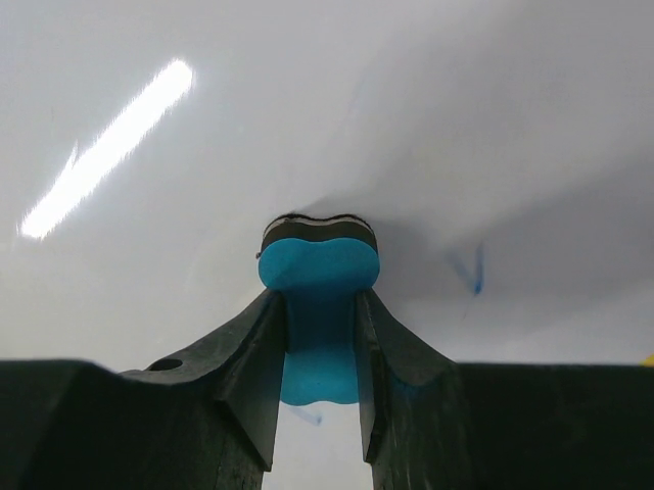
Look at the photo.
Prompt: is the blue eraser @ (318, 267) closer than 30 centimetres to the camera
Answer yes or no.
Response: yes

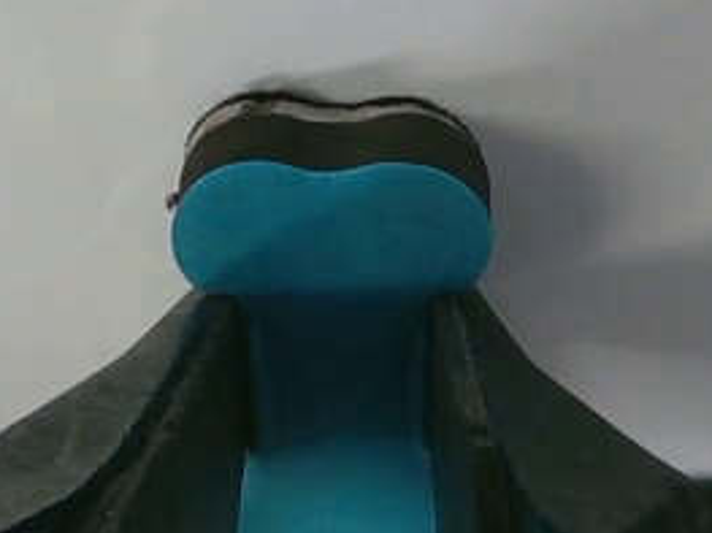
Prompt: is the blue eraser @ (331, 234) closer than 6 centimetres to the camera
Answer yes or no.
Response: no

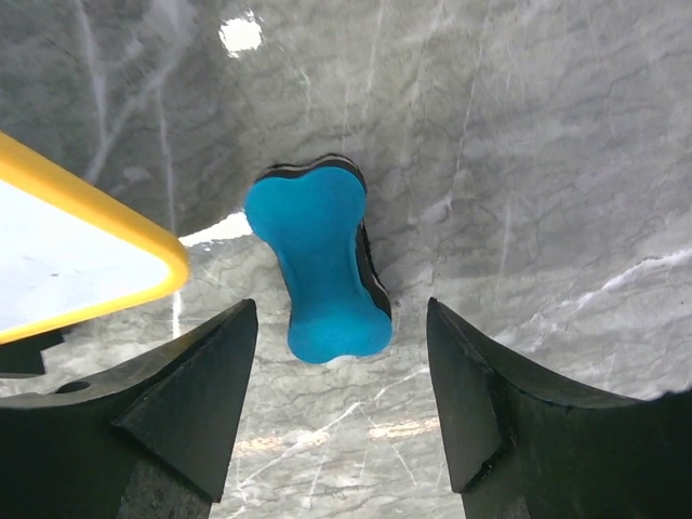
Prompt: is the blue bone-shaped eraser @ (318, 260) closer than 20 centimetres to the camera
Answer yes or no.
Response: yes

